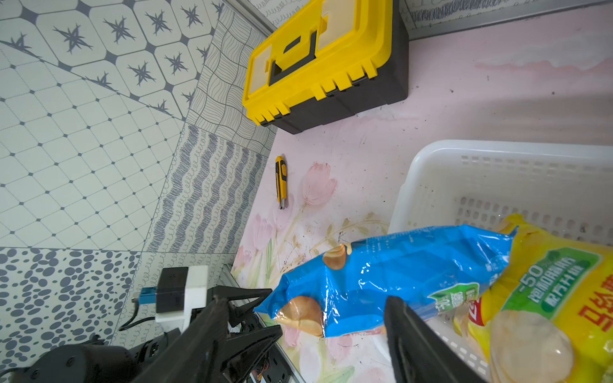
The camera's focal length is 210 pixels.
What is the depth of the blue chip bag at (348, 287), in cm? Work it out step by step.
Physical size: about 20.9 cm
Opposite edges: (260, 304), (509, 257)
Apparent size = sqrt((509 - 260)^2 + (304 - 257)^2) = 253 px
Depth = focal length * physical size / apparent size = 210 * 20.9 / 253 = 17.3 cm
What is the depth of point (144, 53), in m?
0.49
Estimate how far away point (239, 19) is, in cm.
60.9
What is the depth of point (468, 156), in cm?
26.0
